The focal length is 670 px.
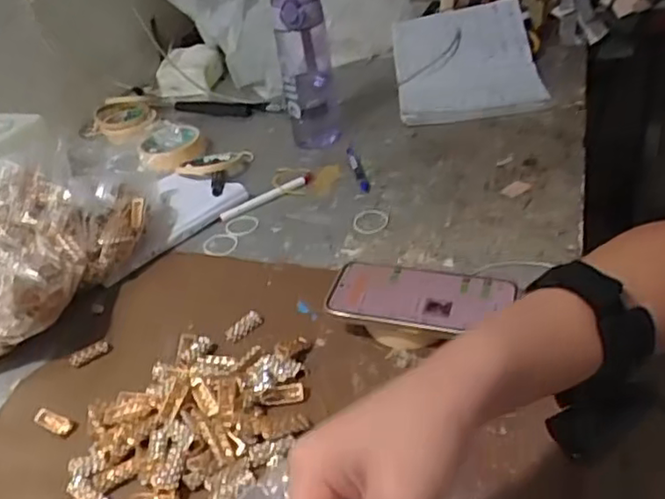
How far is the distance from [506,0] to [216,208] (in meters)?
0.638

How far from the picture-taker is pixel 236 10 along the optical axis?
120.8cm

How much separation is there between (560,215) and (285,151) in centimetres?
39.6

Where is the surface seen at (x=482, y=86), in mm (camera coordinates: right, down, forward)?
(237, -257, 1064)

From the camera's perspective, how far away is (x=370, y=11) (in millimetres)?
1236

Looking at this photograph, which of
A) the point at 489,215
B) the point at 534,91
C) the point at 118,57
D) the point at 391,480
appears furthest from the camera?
the point at 118,57

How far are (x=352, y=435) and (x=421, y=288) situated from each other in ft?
0.958

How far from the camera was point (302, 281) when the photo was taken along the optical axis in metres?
0.676

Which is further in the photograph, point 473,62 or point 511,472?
point 473,62

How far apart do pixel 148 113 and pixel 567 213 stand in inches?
27.19

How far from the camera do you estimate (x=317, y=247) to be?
73.7cm

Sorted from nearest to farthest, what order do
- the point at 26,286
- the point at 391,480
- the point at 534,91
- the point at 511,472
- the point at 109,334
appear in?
the point at 391,480 < the point at 511,472 < the point at 26,286 < the point at 109,334 < the point at 534,91

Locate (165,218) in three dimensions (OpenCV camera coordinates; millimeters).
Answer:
(-204, -38, 810)

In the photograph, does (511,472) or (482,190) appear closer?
(511,472)

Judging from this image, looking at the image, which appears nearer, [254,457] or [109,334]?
[254,457]

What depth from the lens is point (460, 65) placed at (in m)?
1.077

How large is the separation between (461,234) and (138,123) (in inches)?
23.45

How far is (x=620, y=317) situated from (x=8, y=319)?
479 millimetres

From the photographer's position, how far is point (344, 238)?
73.5 cm

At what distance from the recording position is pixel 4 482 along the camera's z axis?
1.670 ft

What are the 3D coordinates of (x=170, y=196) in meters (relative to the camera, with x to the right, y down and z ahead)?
(-0.209, -0.069, 0.859)

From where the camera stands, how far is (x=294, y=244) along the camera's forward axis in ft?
2.421

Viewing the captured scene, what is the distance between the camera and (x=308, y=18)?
85.5 centimetres
